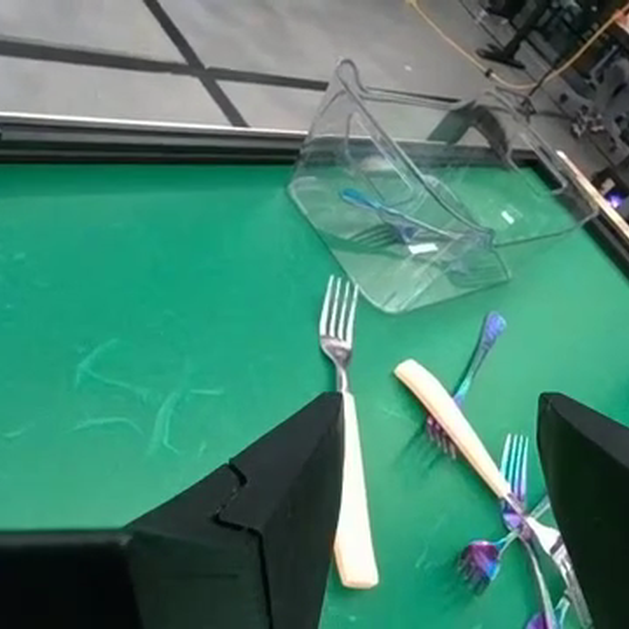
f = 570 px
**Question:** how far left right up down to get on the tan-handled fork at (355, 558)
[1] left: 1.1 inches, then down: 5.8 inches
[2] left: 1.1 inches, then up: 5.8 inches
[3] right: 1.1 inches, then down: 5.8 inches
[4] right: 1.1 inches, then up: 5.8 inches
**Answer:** [1] left: 1.1 inches, then down: 5.8 inches

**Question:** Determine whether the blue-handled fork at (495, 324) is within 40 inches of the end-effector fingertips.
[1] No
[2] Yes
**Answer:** [2] Yes

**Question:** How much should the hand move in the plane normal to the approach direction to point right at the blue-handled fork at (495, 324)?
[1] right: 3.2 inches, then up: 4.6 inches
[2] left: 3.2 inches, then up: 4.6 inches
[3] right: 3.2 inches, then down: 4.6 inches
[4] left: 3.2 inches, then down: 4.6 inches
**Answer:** [3] right: 3.2 inches, then down: 4.6 inches

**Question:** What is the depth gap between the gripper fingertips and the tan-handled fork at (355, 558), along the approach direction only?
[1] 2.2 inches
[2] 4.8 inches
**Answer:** [2] 4.8 inches

